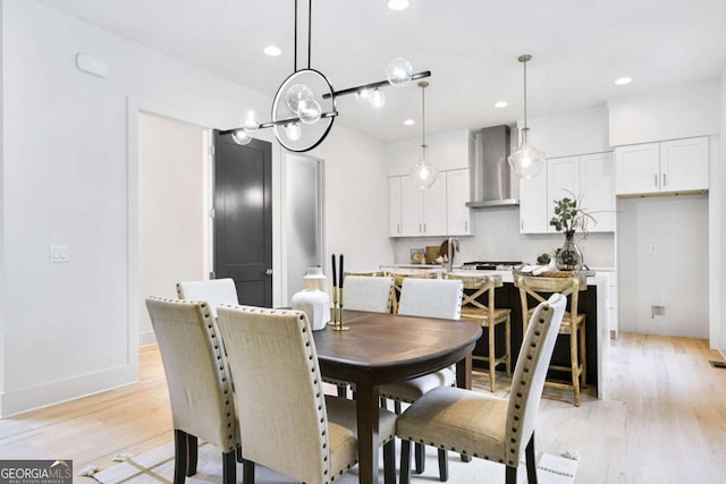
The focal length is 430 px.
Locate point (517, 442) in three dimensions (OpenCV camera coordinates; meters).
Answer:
(0.54, 0.70, 1.48)

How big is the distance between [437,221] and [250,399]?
16.4ft

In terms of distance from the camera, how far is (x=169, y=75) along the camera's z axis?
3.69 meters

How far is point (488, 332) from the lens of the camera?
348 cm

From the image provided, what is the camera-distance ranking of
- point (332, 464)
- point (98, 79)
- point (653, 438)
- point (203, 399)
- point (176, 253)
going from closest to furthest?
point (332, 464) → point (203, 399) → point (653, 438) → point (98, 79) → point (176, 253)

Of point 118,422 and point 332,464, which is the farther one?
point 118,422

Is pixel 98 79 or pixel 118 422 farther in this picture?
pixel 98 79

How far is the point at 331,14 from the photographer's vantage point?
3018 mm

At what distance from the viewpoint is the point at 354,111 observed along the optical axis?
523 centimetres

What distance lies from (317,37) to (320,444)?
3.04 meters

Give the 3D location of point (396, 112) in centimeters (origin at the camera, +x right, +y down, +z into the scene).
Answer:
(41, -158, 522)

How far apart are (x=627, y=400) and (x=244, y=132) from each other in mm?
3283

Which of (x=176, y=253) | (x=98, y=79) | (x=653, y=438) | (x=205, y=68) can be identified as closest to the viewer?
(x=653, y=438)

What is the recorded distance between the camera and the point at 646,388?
10.7 feet

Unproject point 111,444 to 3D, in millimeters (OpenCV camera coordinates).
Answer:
(-1399, 1131, 2383)

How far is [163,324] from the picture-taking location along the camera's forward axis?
1.73m

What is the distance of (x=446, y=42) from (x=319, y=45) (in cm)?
103

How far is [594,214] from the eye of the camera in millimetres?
5062

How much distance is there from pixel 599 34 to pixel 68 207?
4173 mm

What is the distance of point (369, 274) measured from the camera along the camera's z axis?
3650 millimetres

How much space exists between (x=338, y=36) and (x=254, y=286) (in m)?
2.44

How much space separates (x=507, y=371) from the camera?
11.7 ft

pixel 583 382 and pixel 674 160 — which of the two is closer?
pixel 583 382
